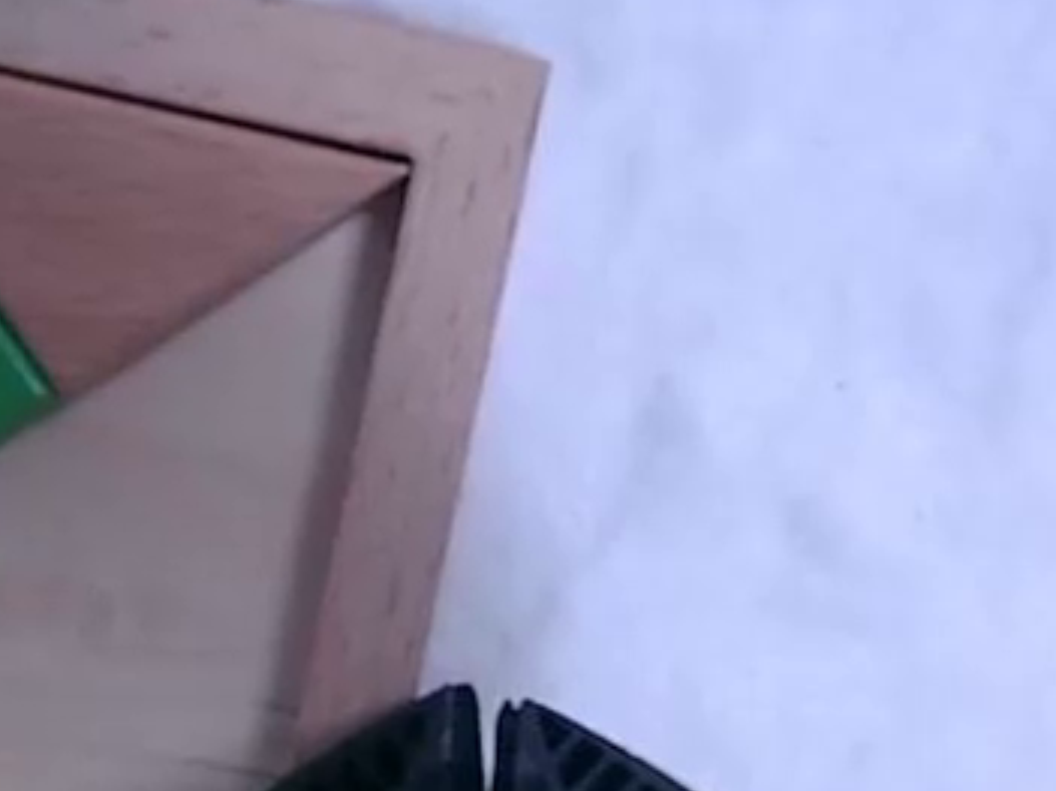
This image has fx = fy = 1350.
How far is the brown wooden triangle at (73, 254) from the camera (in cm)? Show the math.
Real size ≈ 2.4 cm
Edges: (47, 372), (109, 96)
Apparent size = √((109 − 47)² + (372 − 96)²) = 283 px
Distance from the camera = focal length × real size ÷ apparent size = 1350 × 2.4 ÷ 283 = 11.4 cm
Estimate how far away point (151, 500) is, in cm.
12.5
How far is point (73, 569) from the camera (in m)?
0.126
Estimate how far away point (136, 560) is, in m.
0.126
